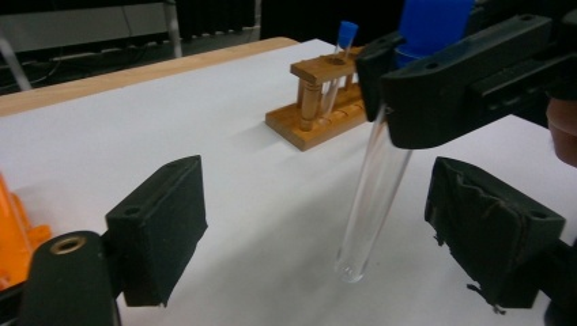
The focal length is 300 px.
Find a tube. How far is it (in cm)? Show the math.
Pixel: (370, 197)
Edge pixels: (357, 192), (392, 202)
Size in the image = √((392 - 357)² + (202 - 192)²) = 36 px
Physical size ≈ 1.3 cm
Distance from the camera = focal length · physical size / size in the image = 300 · 1.3 / 36 = 10.8 cm
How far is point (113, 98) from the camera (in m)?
0.36
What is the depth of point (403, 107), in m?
0.07
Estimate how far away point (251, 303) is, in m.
0.19
